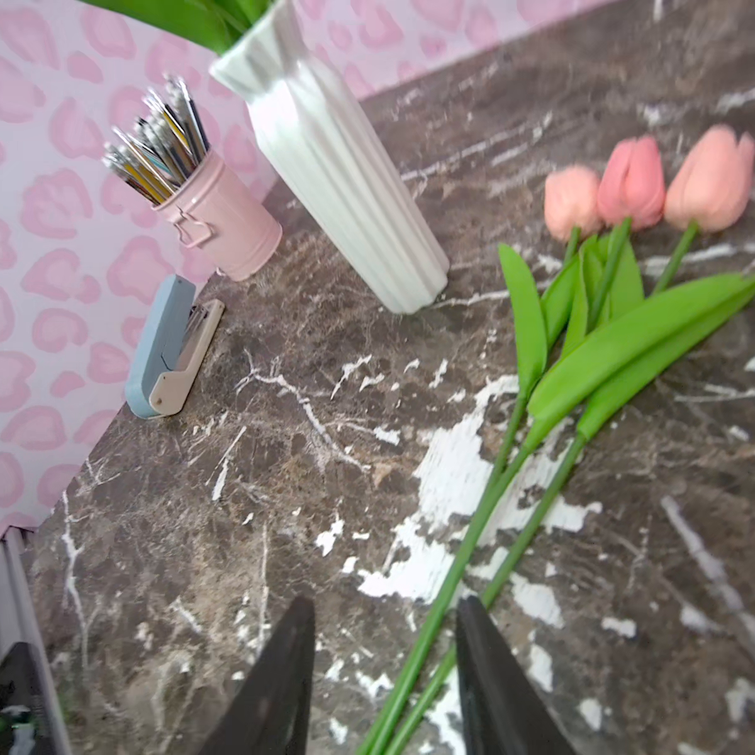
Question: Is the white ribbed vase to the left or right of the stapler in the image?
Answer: right

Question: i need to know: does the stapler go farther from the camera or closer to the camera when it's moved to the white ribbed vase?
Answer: closer

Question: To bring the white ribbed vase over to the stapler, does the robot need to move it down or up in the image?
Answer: down

